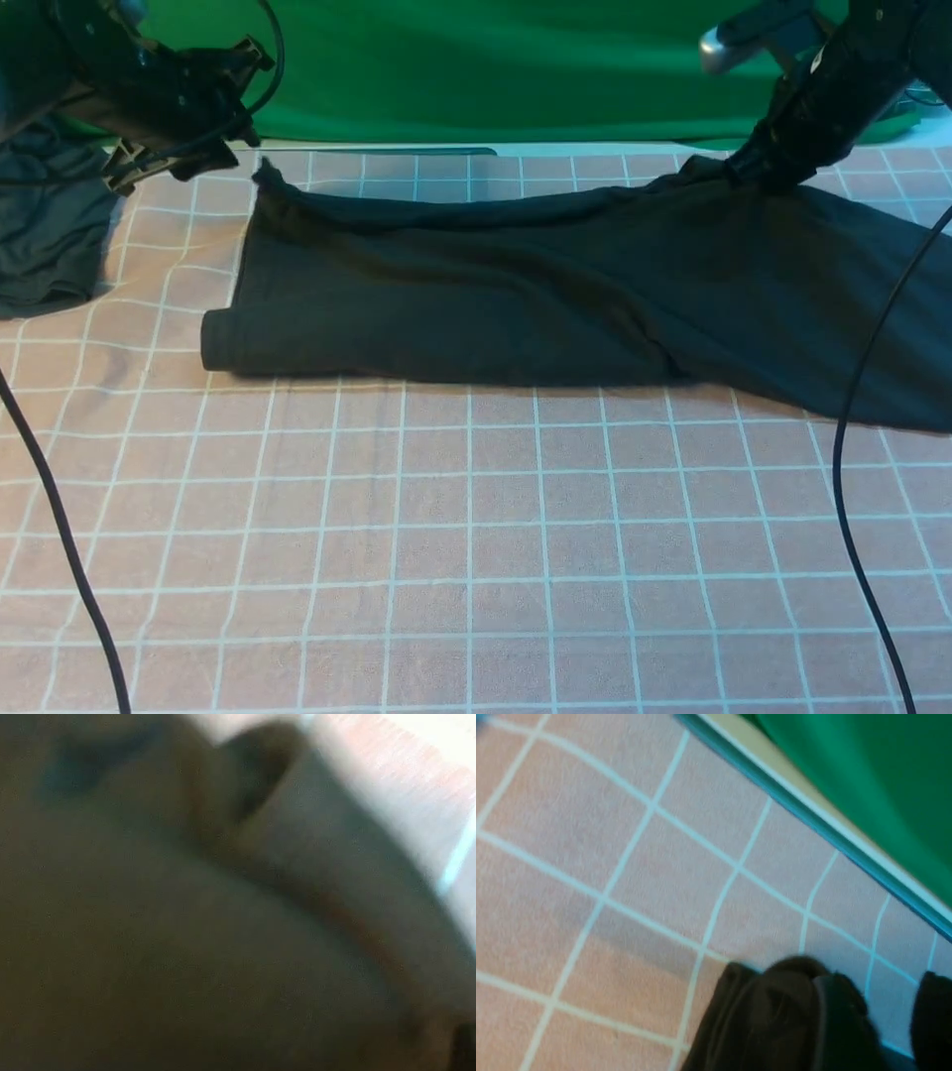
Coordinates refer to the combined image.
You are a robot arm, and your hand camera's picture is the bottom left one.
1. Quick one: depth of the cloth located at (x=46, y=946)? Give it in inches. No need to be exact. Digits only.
6
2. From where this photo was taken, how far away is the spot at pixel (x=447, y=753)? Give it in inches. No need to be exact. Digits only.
7
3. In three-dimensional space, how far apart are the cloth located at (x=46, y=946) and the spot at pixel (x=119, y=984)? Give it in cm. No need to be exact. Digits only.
2
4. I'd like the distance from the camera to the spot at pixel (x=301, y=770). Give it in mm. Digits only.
168
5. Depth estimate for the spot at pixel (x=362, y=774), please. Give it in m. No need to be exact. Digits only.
0.18
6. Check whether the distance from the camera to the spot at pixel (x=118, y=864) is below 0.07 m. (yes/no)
No
